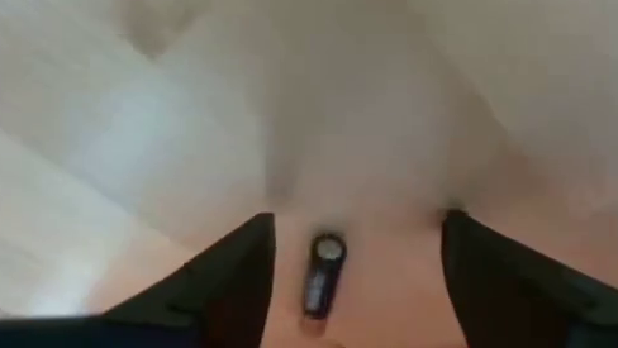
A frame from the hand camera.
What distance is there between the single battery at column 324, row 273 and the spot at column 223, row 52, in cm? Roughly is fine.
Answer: 7 cm
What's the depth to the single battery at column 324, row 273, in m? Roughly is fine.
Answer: 0.12 m
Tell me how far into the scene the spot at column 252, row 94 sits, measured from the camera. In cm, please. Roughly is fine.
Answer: 9 cm
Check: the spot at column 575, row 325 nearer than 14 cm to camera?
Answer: yes
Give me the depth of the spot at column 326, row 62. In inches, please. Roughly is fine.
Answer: 3 in
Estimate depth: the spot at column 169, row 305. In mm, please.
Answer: 60 mm
